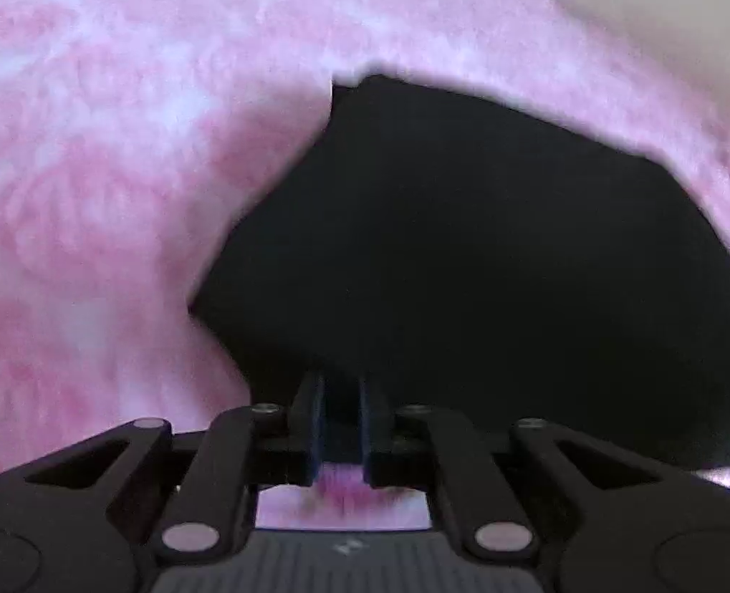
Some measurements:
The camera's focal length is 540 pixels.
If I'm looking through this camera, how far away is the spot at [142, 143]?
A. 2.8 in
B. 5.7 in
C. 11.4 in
C
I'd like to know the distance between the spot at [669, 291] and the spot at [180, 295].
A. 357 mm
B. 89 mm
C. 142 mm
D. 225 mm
D
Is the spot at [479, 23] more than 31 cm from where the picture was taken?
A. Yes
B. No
A
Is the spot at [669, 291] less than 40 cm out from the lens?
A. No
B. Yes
B
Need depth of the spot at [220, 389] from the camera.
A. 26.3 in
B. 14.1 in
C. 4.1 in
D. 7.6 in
D
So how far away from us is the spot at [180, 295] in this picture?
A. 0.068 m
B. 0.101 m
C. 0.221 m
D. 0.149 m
C
